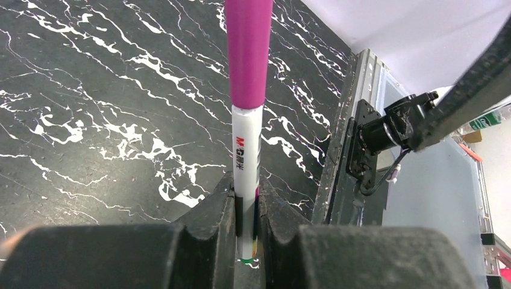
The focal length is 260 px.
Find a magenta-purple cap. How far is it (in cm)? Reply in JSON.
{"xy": [247, 12], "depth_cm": 6.1}
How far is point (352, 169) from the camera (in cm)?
47.1
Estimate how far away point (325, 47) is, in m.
0.581
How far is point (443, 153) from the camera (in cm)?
72.2
